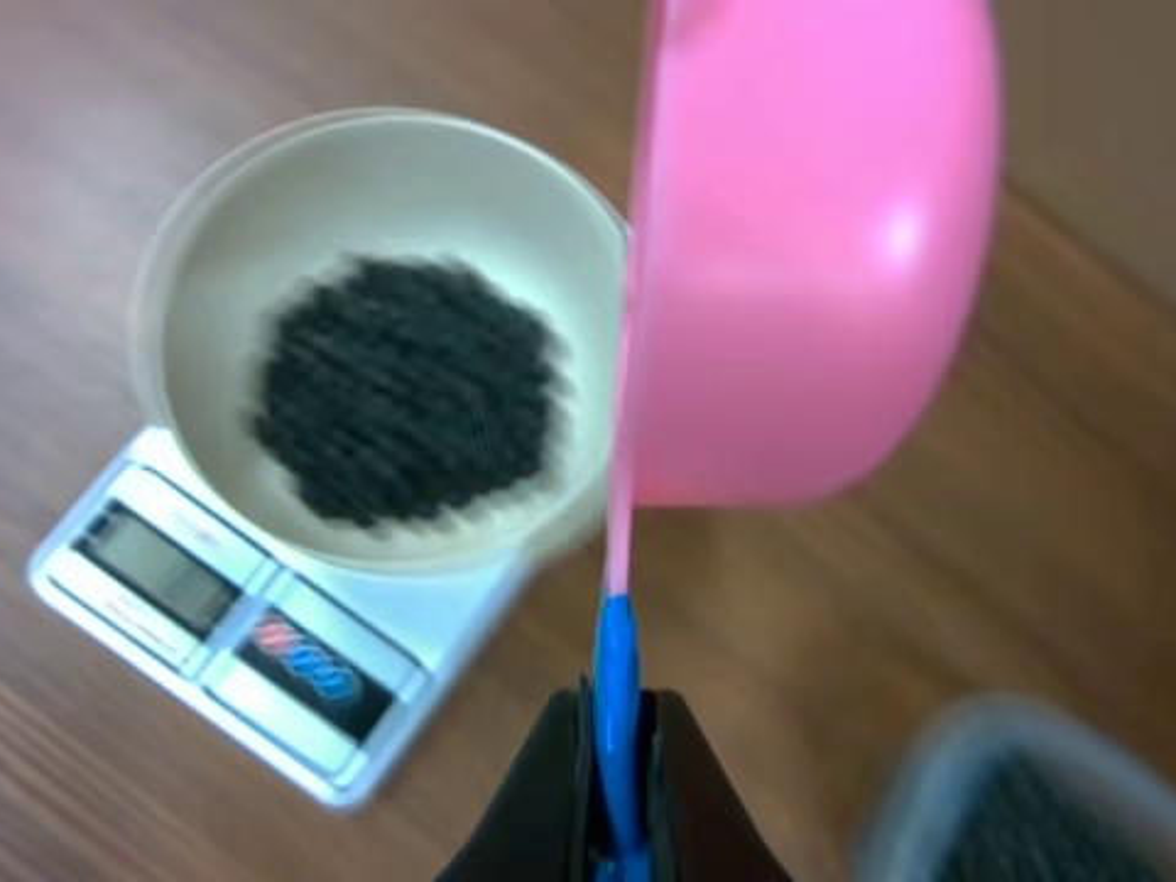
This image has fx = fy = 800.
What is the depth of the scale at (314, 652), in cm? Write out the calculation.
Real span: about 16.0 cm
Edges: (117, 460), (444, 697)
Span in pixels = sqrt((444 - 117)^2 + (697 - 460)^2) = 404 px
Depth = focal length * real span / span in pixels = 800 * 16.0 / 404 = 31.7 cm
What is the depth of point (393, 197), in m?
0.313
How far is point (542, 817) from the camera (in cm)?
6.3
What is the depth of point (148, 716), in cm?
30.9
